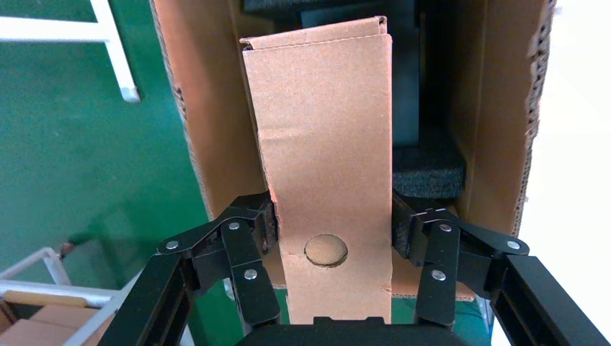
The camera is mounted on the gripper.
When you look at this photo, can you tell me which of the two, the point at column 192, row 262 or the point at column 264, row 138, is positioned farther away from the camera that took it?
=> The farther one is the point at column 264, row 138.
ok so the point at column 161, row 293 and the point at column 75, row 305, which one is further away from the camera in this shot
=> That's the point at column 75, row 305.
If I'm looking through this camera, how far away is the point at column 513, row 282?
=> Approximately 10 centimetres.
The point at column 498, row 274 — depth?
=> The point at column 498, row 274 sits about 11 centimetres away.
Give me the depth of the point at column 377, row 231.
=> I'd say 14 centimetres.
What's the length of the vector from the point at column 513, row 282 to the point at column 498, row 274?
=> Best guess: 1 centimetre.
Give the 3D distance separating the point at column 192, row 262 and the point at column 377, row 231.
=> 8 centimetres or so.
